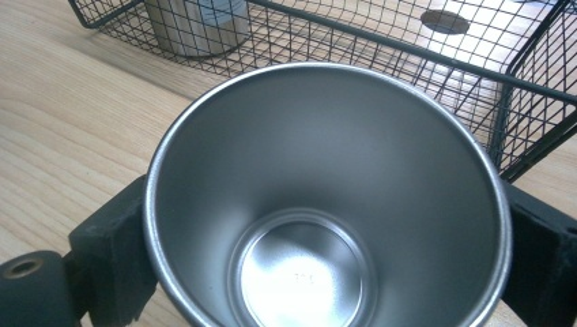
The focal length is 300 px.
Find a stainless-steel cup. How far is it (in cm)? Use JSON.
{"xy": [327, 211], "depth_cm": 11.6}
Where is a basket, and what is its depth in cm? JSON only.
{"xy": [483, 51], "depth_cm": 27.8}
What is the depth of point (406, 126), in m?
0.085
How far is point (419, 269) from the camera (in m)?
0.084
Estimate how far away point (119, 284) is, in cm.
6.1
